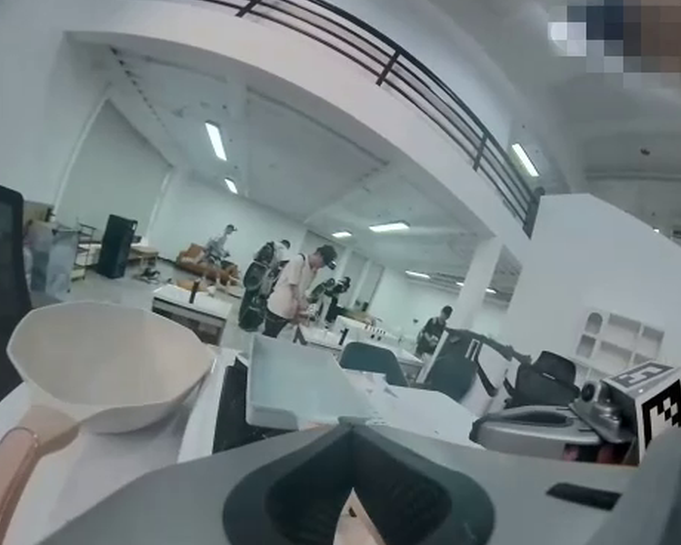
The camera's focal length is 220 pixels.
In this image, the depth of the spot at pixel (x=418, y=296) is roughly 5.7 metres.
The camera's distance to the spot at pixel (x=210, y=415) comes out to 0.2 metres.
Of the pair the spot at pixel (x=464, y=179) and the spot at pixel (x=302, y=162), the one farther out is the spot at pixel (x=302, y=162).
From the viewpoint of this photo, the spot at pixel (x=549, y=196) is 2.8 metres away.
